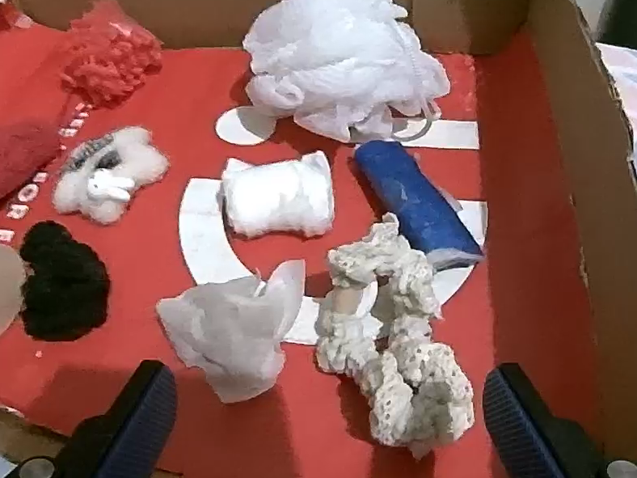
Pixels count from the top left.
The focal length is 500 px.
The real-world width of the white roll at (279, 196) is close to 0.03 m.
The actual length of the white roll at (279, 196) is close to 0.05 m.
A string stretched from the blue roll at (416, 200) to the white crumpled cloth at (238, 330) would measure 0.08 m.
From where the picture was taken, the white crumpled cloth is about 0.16 m away.
Comparing the blue roll at (416, 200) with the open cardboard box, the nearer to the camera is the open cardboard box.
